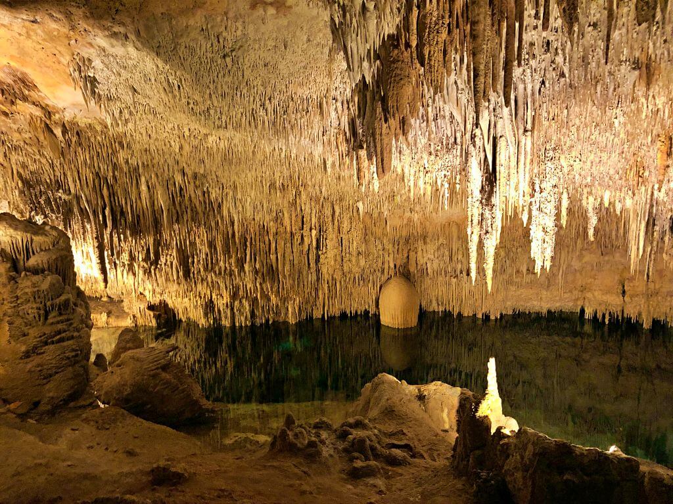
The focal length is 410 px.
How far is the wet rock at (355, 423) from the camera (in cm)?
419.1
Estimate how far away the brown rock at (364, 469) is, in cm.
321.3
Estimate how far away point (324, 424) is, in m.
4.203
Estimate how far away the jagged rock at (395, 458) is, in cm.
354.7
